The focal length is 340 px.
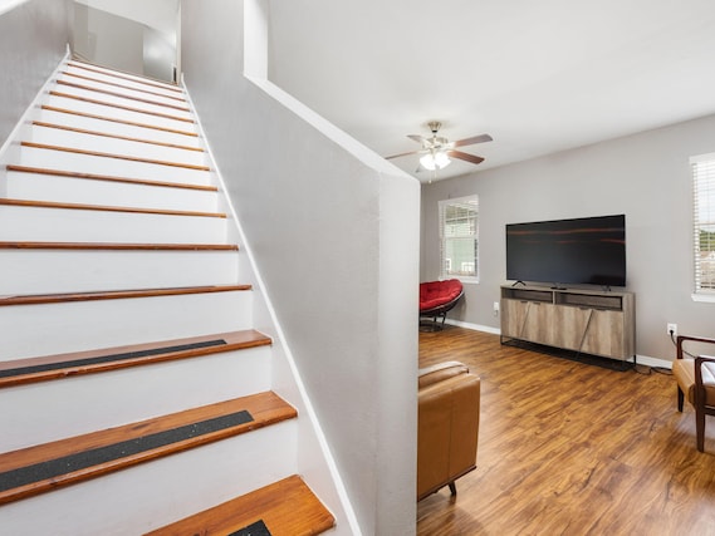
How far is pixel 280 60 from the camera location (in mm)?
2634

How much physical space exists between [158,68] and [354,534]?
6547mm

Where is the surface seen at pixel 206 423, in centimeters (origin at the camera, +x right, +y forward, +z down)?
(-47, 107, 49)

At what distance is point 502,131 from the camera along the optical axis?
12.8ft

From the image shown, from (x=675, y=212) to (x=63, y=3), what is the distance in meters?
6.20

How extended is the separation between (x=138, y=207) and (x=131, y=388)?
111cm

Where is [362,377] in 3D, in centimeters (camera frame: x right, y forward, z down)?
(1, 89, 29)

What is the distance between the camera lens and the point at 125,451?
92cm

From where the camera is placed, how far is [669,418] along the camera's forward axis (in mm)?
2583

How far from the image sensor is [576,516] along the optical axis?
1598 millimetres

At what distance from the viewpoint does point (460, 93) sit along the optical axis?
3020 millimetres

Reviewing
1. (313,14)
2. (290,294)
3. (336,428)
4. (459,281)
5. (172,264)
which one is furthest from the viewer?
(459,281)

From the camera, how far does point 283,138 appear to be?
1.33 metres

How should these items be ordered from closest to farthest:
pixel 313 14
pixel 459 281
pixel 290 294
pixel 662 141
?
pixel 290 294, pixel 313 14, pixel 662 141, pixel 459 281

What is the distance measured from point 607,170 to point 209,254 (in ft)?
15.3

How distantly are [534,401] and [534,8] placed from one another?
9.46 feet

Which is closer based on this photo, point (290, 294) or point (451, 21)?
point (290, 294)

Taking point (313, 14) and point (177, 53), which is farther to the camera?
point (177, 53)

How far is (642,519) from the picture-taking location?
159 cm

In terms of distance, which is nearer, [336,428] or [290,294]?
[336,428]

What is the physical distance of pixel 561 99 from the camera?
10.1 feet

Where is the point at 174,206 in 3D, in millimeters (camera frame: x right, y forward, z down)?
(-1037, 1918, -349)

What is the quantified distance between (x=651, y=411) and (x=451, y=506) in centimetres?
217
